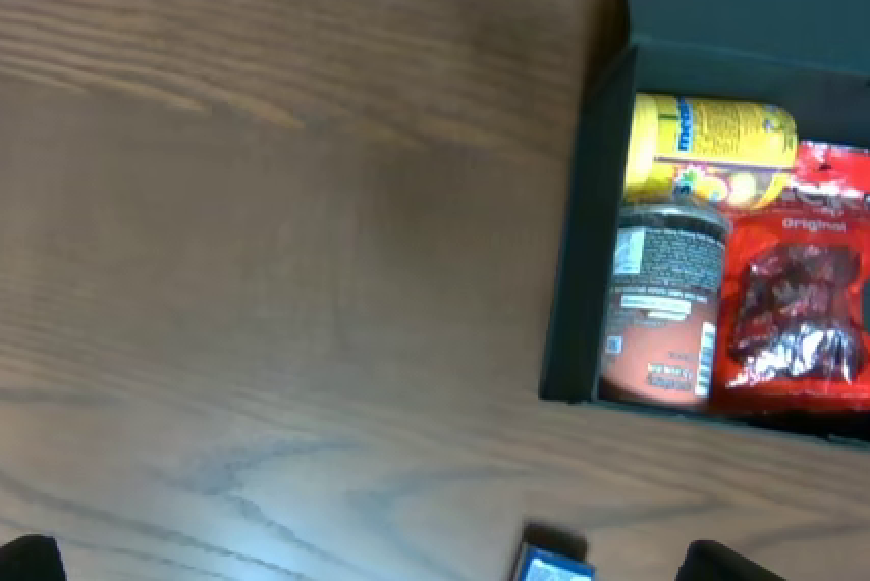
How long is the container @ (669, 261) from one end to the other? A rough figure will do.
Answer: 10 cm.
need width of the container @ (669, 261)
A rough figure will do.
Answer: 5 cm.
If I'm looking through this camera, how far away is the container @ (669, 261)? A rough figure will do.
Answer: 32 cm.
